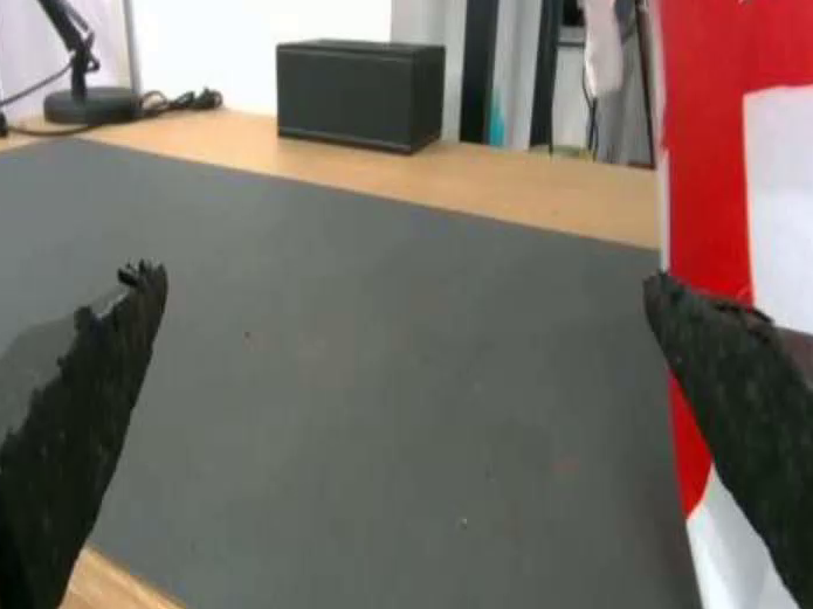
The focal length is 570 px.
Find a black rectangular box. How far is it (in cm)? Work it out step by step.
Pixel: (344, 90)
Edge pixels: (277, 91), (442, 100)
Span in the image = √((442 - 277)² + (100 - 91)²) = 165 px
True span ≈ 22.6 cm
Distance from the camera = focal length × true span / span in the image = 570 × 22.6 / 165 = 78.1 cm
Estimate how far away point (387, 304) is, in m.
0.395
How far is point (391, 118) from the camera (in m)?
0.726
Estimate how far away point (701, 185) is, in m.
0.167
